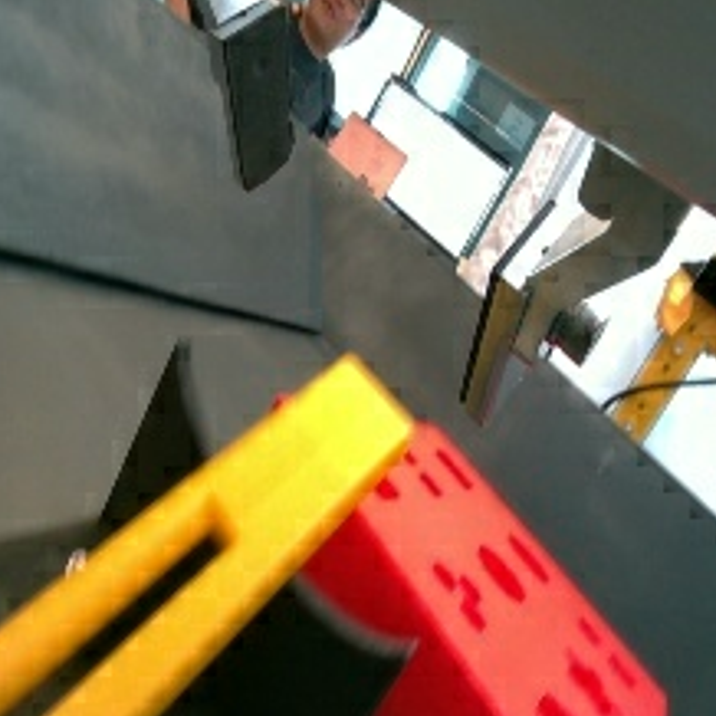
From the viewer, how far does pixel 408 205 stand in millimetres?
2551

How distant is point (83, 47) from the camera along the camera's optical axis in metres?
0.37

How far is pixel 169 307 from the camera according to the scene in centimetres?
41.5

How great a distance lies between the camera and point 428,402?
1.936 feet

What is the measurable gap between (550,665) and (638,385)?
0.37 metres

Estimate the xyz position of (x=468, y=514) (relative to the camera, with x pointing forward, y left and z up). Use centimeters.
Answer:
(36.6, -7.8, -8.3)

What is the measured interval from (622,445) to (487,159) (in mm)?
2078

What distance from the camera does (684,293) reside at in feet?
1.86

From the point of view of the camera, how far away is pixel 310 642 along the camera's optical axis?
0.16 metres

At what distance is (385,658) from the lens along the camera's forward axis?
0.15m

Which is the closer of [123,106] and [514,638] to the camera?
[514,638]

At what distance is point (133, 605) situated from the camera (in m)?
0.19

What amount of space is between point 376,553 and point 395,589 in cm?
1.6

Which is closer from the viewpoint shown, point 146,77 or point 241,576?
point 241,576

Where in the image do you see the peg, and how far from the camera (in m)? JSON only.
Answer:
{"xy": [300, 445], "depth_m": 0.183}

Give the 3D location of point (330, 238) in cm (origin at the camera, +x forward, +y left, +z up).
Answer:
(66.4, 3.7, 11.7)

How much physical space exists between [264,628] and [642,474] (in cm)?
47.0

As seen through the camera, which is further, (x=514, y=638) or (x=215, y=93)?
(x=215, y=93)
